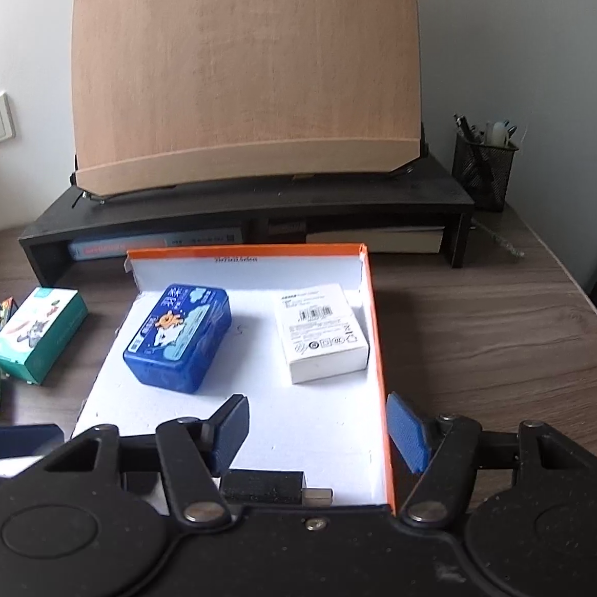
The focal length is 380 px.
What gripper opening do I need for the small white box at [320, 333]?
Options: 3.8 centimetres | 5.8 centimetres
5.8 centimetres
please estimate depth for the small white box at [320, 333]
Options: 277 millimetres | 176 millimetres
277 millimetres
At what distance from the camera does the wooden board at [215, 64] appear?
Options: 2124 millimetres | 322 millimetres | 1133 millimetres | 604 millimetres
322 millimetres
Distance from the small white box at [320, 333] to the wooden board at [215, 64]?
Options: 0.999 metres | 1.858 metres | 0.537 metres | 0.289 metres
0.289 metres
